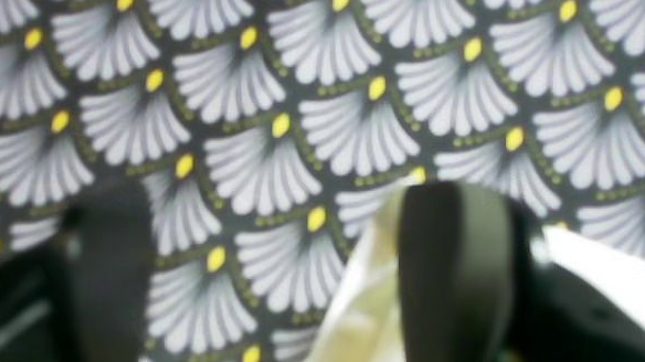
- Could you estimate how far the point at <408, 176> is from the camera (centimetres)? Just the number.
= 16.3
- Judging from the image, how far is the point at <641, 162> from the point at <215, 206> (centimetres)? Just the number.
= 11.2
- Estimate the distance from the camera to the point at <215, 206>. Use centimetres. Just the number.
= 15.9
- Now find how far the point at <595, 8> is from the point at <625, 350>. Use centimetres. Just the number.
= 13.0
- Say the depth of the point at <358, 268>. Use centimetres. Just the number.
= 15.4
